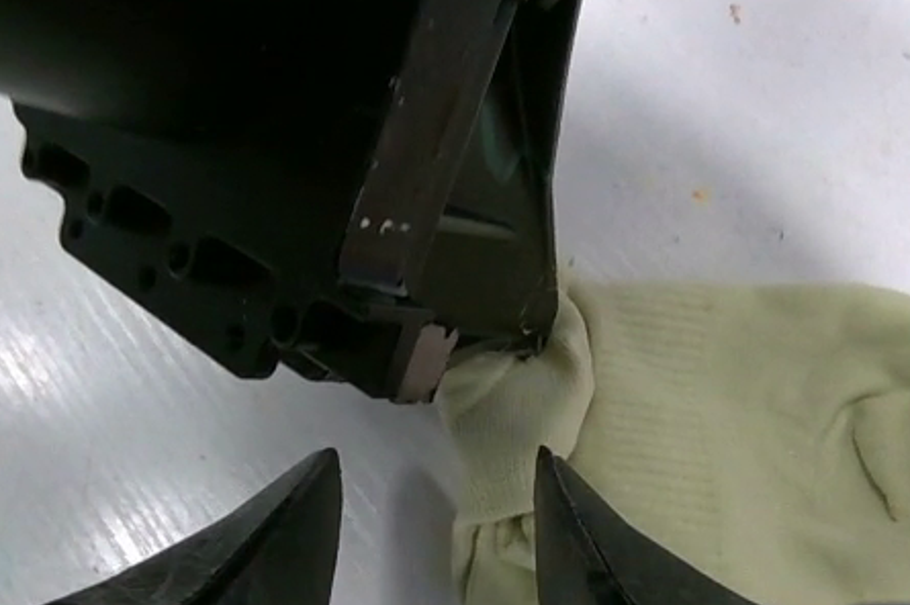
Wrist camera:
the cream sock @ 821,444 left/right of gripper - Right
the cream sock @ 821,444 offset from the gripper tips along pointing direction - 20 mm
